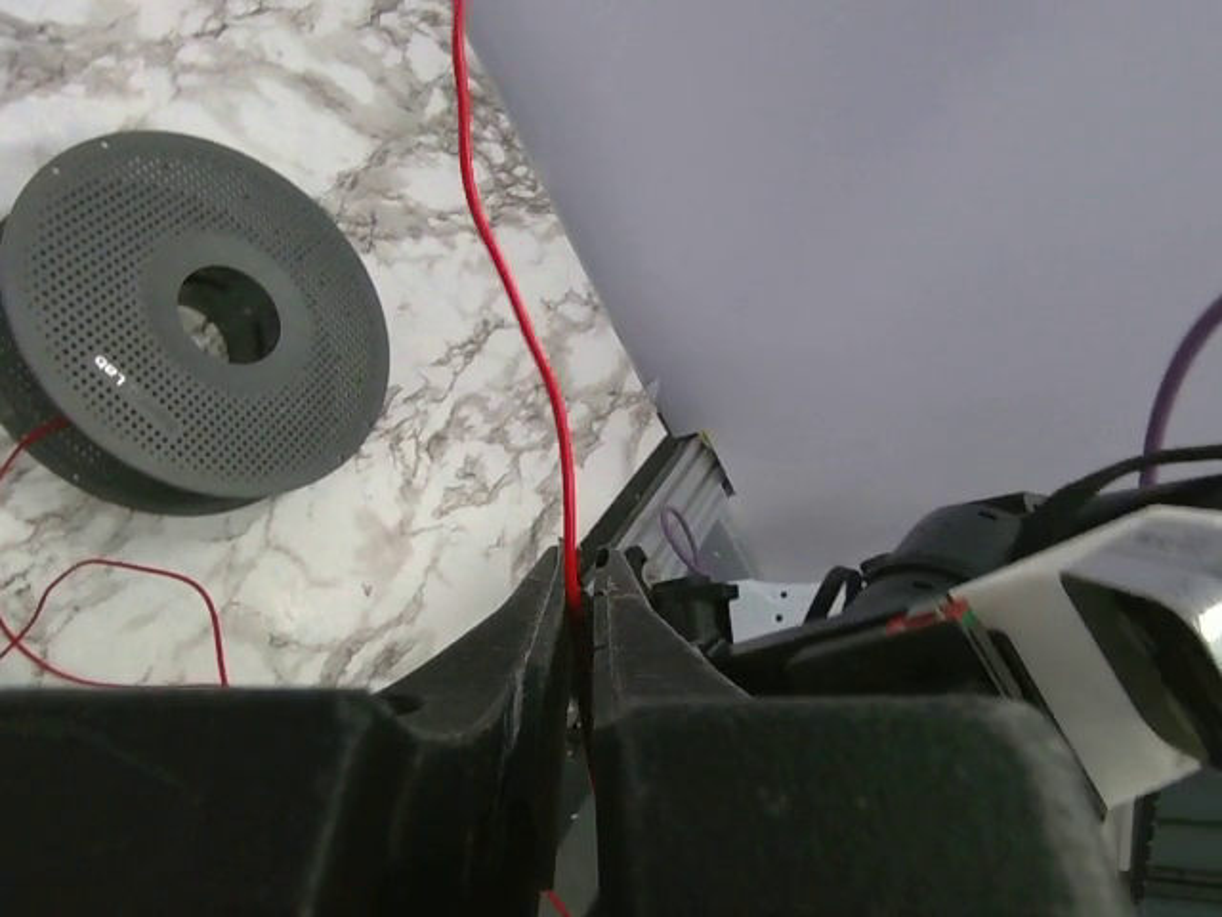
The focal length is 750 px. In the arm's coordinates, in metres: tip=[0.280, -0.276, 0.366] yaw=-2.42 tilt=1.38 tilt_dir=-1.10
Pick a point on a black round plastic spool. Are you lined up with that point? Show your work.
Black round plastic spool: at (239, 392)
Spot straight below the gripper: (12, 678)
Offset right in the picture ~ 0.043 m
Offset up in the picture ~ 0.146 m
Picture right, in the arm's axes = (cos(yaw), sin(yaw)) = (cos(-2.42), sin(-2.42)) = (-0.751, -0.661)
Picture up, in the arm's axes = (-sin(yaw), cos(yaw)) = (0.661, -0.751)
Move = offset right * picture right + offset up * picture up = 0.043 * (-0.751, -0.661) + 0.146 * (0.661, -0.751) = (0.064, -0.138) m
New position = tip + move = (0.280, -0.276) + (0.064, -0.138) = (0.344, -0.414) m
Distance to move = sqrt(0.064**2 + (-0.138)**2) = 0.152 m
Lined up (within 0.02 m)? 0.152 >= 0.02, so no
